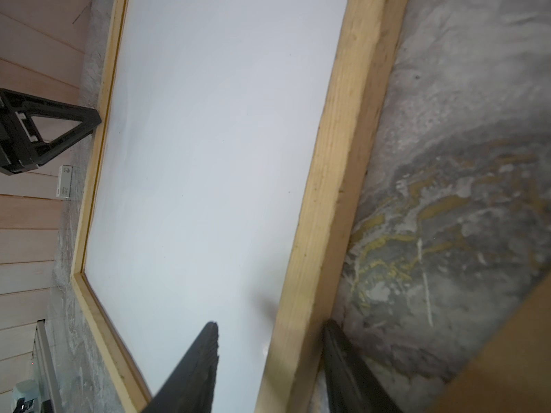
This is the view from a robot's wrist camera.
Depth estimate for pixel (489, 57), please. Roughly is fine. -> About 7 cm
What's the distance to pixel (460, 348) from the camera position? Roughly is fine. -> About 7 cm
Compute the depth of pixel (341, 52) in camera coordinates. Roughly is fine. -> About 9 cm
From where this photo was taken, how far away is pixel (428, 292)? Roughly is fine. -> About 8 cm
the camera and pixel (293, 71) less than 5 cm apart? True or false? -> False
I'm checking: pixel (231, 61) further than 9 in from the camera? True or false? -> False
